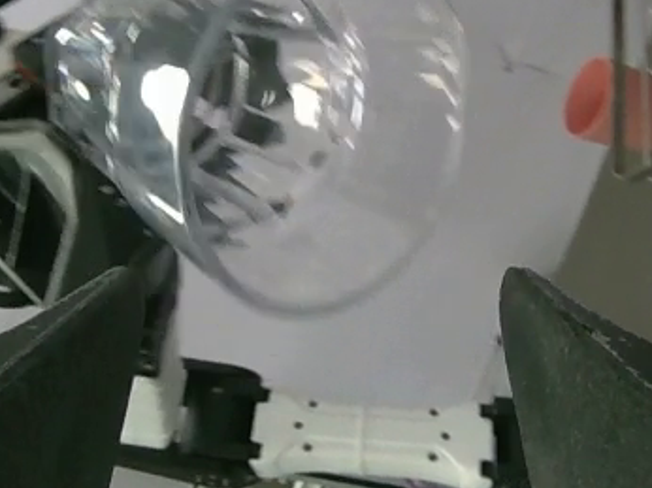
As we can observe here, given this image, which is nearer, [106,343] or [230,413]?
[106,343]

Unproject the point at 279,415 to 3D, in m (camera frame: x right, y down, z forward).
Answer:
(-0.037, 0.136, 0.604)

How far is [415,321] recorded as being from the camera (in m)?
0.934

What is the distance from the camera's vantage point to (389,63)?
17.0 centimetres

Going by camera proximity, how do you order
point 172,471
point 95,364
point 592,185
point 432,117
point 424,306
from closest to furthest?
point 95,364 < point 432,117 < point 172,471 < point 592,185 < point 424,306

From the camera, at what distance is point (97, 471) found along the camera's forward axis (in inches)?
4.83

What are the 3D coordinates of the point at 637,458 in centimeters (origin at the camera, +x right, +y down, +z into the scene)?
(3.6, 2.4, 8.5)

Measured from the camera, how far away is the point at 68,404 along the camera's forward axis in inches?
4.26

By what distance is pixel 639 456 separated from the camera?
8.5 centimetres

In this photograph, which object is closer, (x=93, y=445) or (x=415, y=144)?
(x=93, y=445)

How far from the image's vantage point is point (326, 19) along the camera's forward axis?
16.2 centimetres

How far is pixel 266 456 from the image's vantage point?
0.586 meters

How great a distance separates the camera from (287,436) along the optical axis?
23.44 inches

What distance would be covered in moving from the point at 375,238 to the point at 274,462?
0.446 m

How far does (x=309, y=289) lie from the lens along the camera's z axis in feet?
0.569

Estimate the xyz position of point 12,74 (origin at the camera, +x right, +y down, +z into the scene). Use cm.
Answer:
(-12.6, -6.8, 29.4)

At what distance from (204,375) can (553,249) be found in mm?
503

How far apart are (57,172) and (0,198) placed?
0.053 meters

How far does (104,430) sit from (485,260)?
82.4cm

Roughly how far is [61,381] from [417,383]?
89.1 centimetres

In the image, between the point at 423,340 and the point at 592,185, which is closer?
the point at 592,185

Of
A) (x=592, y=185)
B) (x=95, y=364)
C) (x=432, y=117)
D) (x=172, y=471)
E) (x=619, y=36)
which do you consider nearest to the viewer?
(x=95, y=364)
